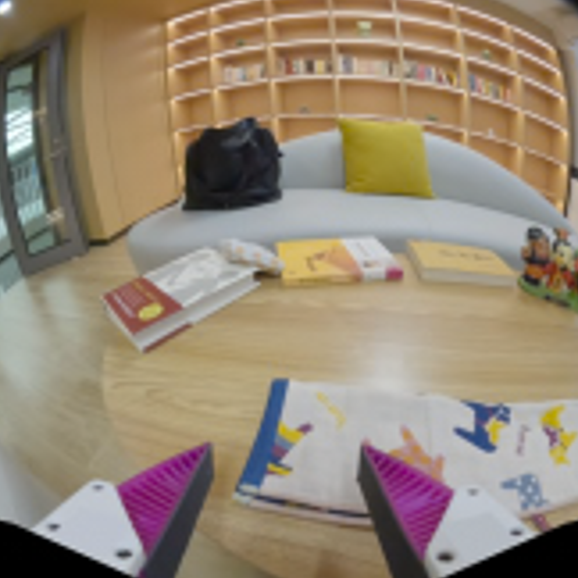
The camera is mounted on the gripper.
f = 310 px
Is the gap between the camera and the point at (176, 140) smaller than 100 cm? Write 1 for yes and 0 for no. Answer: 0
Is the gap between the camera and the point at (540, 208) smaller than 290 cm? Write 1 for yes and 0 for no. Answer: 1
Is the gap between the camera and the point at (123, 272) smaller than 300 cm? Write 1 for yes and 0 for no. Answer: 1
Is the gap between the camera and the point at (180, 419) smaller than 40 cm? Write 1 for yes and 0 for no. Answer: 1
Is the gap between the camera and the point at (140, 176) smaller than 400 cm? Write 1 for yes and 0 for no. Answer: 1
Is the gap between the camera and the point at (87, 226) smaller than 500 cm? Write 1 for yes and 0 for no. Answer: 1
